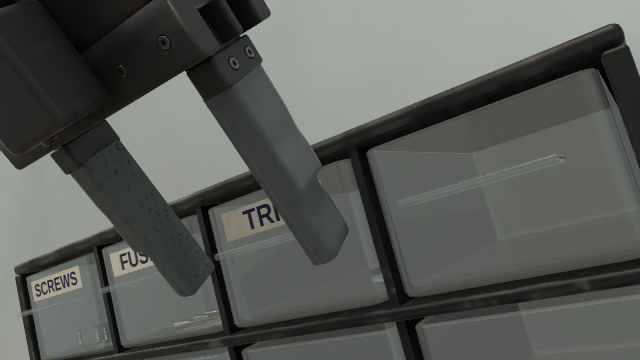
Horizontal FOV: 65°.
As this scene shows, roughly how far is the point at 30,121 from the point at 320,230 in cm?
9.8

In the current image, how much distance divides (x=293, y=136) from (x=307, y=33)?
27.0cm

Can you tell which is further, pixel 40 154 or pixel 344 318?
pixel 344 318

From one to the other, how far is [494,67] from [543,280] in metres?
0.206

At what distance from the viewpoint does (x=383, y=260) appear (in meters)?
0.203

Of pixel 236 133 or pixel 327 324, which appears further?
pixel 327 324

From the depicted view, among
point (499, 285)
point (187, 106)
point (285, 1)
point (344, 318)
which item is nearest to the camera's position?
point (499, 285)

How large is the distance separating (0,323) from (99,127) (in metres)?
0.693

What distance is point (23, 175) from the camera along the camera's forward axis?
691 millimetres

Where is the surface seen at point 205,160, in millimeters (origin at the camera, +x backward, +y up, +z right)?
(-497, 19, -114)

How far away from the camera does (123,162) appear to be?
215mm

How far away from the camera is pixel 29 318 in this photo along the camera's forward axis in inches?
14.14

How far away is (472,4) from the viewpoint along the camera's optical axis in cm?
34.8

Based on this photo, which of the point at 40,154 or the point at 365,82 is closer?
the point at 40,154

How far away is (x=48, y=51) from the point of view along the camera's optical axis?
0.145 m

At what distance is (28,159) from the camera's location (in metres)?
0.192

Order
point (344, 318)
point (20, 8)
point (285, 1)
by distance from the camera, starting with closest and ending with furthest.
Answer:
point (20, 8) → point (344, 318) → point (285, 1)

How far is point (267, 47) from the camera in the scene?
44.9 cm

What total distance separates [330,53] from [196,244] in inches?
9.17

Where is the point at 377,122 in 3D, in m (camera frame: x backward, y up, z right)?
(-0.201, 0.023, 0.023)

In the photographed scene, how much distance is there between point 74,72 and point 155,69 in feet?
0.082

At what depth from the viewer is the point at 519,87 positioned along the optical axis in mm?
178

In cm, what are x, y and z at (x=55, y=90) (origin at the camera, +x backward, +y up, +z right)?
(-14.3, 2.6, -7.6)
